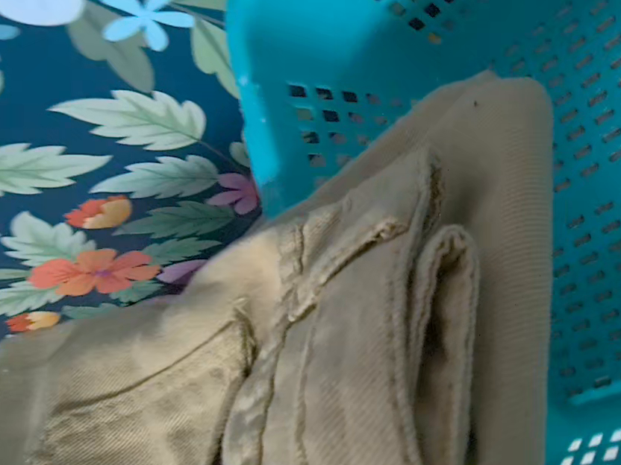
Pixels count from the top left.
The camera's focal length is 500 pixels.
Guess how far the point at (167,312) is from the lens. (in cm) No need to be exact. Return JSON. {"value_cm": 20}
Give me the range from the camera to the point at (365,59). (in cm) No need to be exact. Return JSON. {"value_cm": 25}
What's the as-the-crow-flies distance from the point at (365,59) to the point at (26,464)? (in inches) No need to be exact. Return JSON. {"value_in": 8}
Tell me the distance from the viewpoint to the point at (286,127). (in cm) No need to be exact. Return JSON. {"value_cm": 22}
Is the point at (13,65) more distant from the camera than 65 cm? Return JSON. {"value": false}
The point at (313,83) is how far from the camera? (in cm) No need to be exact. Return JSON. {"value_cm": 23}
